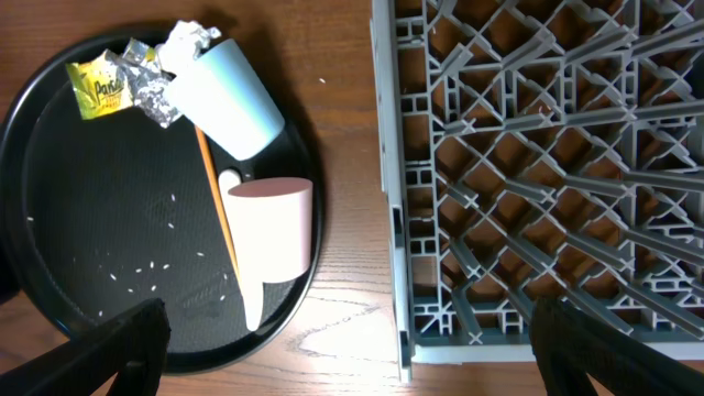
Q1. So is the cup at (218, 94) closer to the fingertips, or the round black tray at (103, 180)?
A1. the cup

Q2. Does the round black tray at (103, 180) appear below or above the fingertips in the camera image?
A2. above

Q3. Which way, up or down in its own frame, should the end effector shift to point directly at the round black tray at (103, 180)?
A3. down

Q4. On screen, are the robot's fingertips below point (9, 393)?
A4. no

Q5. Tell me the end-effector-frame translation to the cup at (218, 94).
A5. left: 4.2 inches, up: 1.1 inches and forward: 8.7 inches

